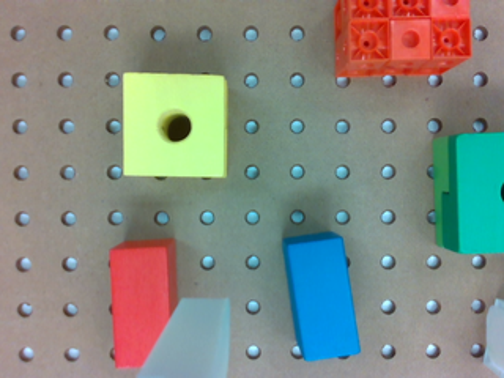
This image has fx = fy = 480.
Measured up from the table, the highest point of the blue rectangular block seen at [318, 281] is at 30 mm.
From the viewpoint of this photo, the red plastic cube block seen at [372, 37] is 234 mm away.
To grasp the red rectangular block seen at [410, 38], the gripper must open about 19 mm.
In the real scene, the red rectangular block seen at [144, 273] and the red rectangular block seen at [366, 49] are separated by 154 mm, point to point.
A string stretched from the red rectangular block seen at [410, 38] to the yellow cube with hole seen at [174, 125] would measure 128 mm.
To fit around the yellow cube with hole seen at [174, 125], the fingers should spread 50 mm.
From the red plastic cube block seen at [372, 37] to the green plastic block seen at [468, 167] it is 80 mm.
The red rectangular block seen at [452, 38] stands 38 mm high.
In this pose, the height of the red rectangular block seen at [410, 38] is 39 mm.
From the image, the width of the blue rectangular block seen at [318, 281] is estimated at 30 mm.
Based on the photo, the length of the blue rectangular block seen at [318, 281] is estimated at 61 mm.
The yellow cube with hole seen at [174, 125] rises 32 mm from the table.
